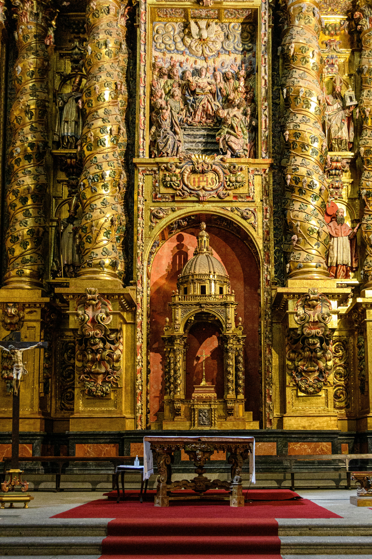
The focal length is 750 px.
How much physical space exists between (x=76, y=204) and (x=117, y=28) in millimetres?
4157

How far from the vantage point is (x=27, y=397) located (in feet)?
51.5

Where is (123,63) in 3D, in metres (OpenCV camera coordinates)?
(-1.44, -4.99, 17.27)

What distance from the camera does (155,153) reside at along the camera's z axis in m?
17.2

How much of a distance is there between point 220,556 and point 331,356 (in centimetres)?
777

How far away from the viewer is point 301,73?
658 inches

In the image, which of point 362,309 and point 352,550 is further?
point 362,309

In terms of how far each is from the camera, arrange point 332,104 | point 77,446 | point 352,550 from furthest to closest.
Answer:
point 332,104 > point 77,446 > point 352,550

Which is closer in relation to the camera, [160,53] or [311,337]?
[311,337]

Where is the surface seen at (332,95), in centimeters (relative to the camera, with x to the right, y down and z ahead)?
(350, -440, 1788)

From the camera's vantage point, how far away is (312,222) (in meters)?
16.0

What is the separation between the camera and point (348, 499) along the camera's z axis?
11.9m

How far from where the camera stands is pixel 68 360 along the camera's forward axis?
55.2 feet

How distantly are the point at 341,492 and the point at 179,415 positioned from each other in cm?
373

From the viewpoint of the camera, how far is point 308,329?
591 inches

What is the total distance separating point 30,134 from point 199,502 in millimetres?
9593

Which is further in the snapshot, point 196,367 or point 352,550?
point 196,367

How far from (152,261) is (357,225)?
4766mm

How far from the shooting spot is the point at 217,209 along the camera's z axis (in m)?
16.8

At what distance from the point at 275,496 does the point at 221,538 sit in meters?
4.07

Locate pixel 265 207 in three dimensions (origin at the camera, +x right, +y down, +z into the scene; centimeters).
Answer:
(181, -163, 1692)

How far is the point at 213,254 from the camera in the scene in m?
17.2

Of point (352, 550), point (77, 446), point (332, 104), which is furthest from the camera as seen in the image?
point (332, 104)
